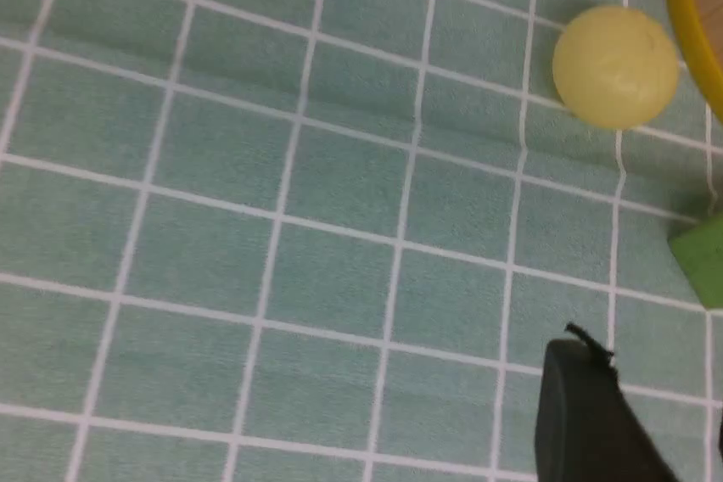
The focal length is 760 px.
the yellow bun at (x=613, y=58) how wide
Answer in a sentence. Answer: The true width of the yellow bun at (x=613, y=58) is 2.0 in.
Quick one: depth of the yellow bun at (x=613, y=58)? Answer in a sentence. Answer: The z-distance from the camera to the yellow bun at (x=613, y=58) is 12.3 in.
